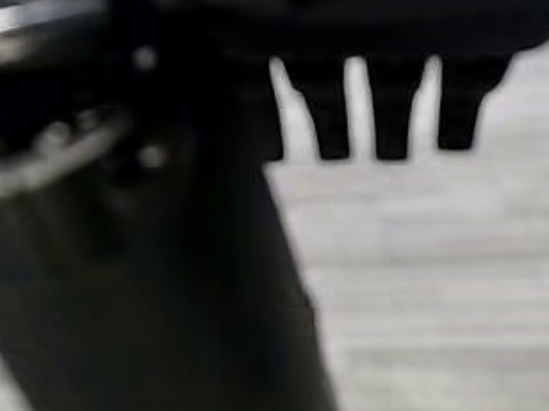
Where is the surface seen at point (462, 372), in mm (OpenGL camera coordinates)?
(200, -180, -566)

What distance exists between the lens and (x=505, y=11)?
0.187 ft

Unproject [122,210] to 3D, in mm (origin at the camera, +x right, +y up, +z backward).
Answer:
(-15, 0, -61)

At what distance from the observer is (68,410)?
3.06 inches

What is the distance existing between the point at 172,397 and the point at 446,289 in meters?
0.561

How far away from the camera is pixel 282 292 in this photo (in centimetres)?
7.6

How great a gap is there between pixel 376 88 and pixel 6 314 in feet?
0.269

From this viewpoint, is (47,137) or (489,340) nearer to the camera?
(47,137)

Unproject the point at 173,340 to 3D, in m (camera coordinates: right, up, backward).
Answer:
(-0.011, -0.016, -0.070)

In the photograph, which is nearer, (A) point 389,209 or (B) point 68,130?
(B) point 68,130

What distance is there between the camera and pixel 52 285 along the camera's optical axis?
6.4 centimetres

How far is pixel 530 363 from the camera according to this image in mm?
532

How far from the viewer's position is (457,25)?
6.1 cm

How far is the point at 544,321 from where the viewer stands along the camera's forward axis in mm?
534

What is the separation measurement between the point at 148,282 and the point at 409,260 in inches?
23.07

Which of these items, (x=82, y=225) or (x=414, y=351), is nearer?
(x=82, y=225)

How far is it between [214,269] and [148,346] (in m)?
0.012

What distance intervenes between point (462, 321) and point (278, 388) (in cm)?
54.8

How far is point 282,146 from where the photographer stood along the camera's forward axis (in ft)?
0.427

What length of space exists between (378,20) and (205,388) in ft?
0.169

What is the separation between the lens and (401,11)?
0.058 metres
